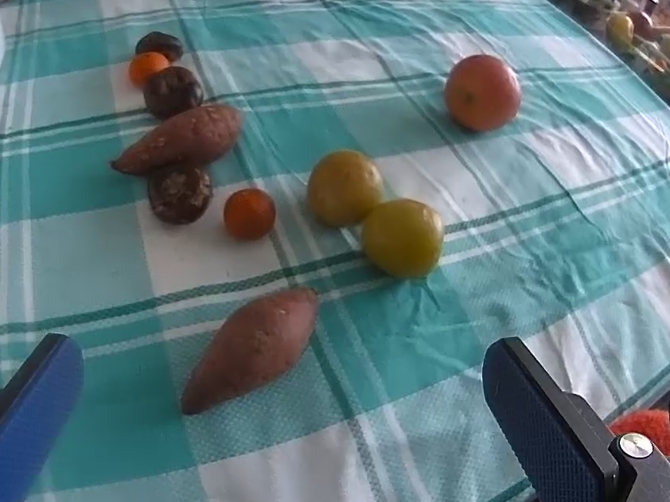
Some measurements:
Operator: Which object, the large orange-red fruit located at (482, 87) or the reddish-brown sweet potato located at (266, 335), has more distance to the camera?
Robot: the large orange-red fruit
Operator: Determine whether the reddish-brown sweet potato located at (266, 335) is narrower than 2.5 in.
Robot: yes
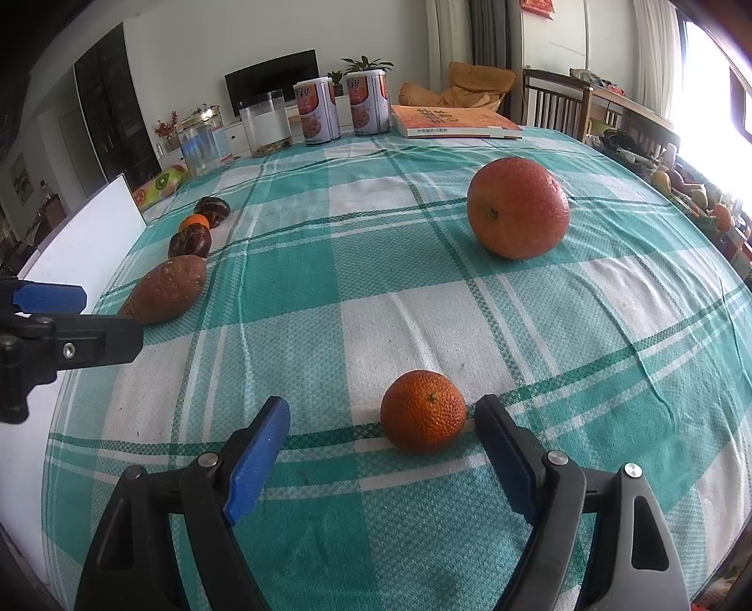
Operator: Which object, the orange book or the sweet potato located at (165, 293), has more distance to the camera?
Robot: the orange book
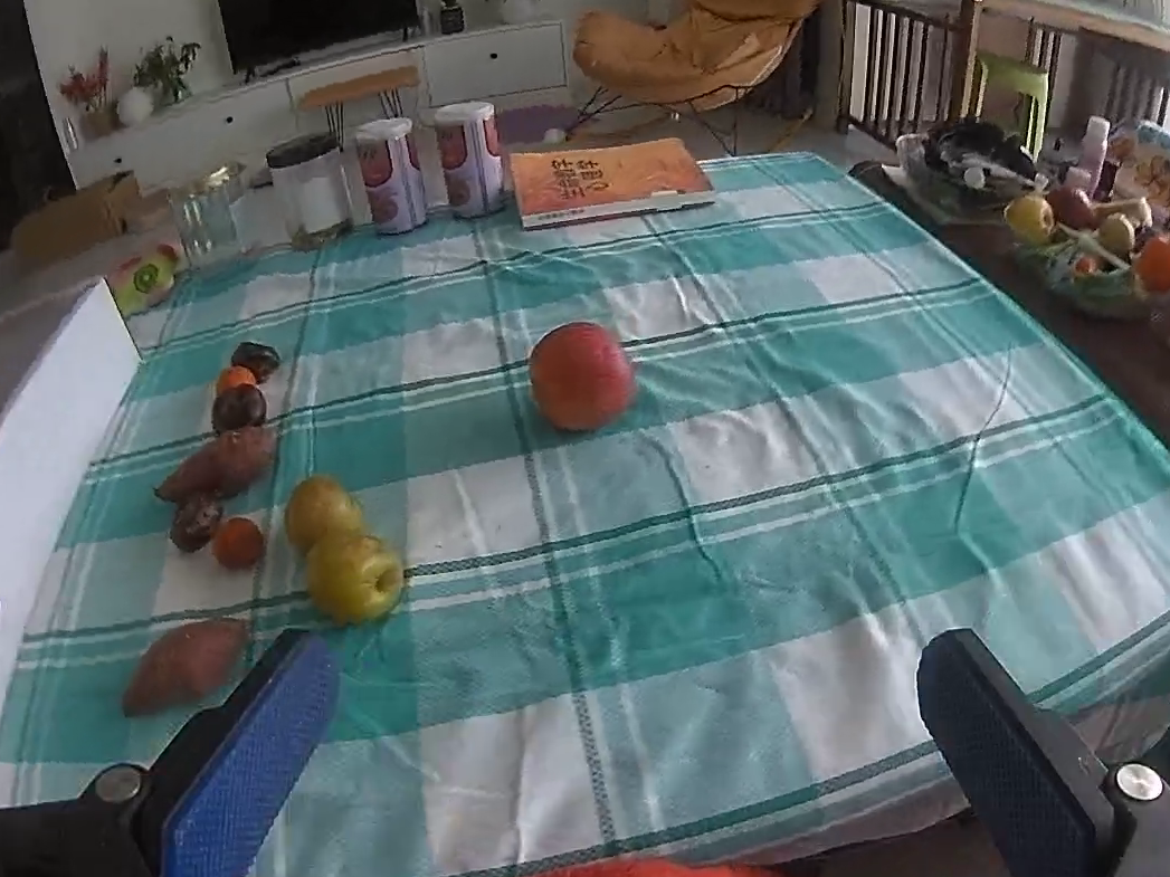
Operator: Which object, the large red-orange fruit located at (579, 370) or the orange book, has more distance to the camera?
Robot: the orange book
